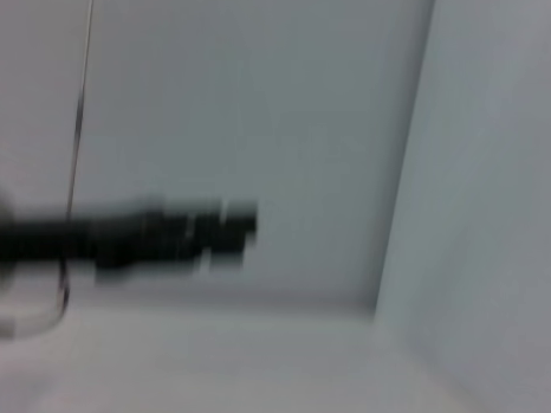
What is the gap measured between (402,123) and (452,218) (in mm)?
143

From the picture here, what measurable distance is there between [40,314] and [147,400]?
0.186 metres

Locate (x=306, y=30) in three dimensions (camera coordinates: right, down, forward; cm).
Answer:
(3.4, -19.2, 77.6)

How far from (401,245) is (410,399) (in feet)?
0.719

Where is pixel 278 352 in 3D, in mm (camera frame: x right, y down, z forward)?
(3, 148, 732)

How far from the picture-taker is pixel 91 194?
76.6 cm

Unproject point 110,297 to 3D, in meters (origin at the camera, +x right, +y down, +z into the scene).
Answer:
(-0.180, 0.099, 0.793)

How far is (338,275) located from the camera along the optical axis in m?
0.889

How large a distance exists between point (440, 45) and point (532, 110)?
17.0cm

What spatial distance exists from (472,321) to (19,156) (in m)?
0.489

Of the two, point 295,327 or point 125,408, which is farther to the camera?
point 295,327

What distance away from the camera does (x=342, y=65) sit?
0.802 metres

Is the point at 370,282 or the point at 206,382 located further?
the point at 370,282

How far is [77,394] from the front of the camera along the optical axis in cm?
58.9

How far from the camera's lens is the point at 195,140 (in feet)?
2.558

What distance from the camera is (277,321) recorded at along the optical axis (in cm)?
81.0

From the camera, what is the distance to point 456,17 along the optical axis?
2.566ft

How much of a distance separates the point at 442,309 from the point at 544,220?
185 millimetres

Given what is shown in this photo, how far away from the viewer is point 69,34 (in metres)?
0.708

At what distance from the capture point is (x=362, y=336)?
32.64 inches
